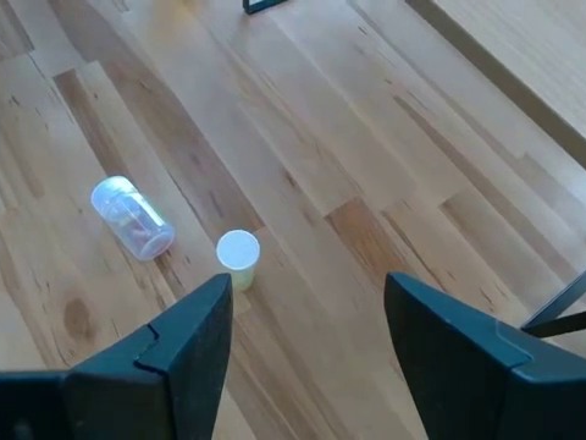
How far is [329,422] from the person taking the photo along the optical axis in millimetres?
265

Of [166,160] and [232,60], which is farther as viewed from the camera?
[232,60]

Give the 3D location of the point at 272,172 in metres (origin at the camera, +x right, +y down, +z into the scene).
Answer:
(-0.018, -0.040, 0.340)

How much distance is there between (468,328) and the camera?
0.240 ft

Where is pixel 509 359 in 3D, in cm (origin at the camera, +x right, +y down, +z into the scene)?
(3.3, 2.2, 6.2)

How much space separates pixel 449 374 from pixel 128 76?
1.248 ft

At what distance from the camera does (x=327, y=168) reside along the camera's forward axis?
0.348 m

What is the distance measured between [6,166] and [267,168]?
0.706 ft

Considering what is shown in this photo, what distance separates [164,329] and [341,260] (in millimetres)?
251

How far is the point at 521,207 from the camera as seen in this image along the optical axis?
13.98 inches

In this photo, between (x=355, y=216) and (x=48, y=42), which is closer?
(x=355, y=216)

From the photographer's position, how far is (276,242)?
1.030 feet

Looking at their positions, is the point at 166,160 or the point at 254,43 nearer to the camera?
the point at 166,160

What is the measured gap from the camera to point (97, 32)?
1.258ft

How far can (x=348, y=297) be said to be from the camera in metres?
0.302

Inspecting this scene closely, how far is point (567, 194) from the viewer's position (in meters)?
0.366

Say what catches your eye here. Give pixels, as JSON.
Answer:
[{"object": "clear bottle", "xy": [133, 219]}]

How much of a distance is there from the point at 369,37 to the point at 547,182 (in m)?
0.226
